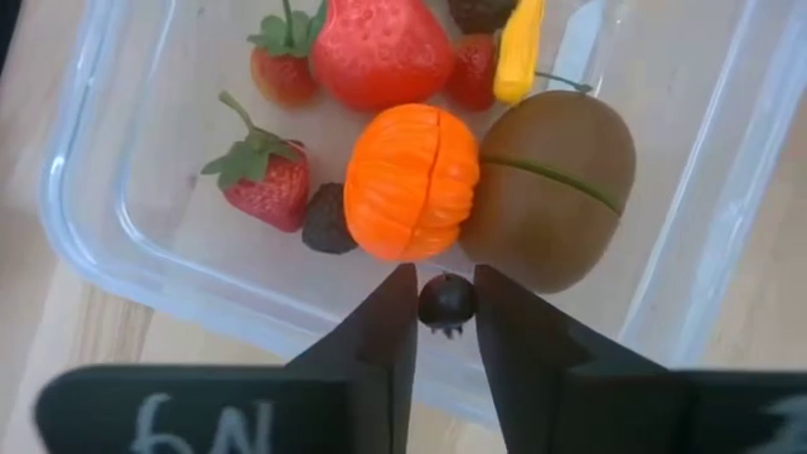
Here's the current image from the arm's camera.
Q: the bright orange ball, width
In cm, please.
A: 4.1 cm
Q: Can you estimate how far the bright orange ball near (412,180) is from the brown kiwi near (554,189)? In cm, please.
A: 4.3 cm
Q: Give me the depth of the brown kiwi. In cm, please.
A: 12.2 cm
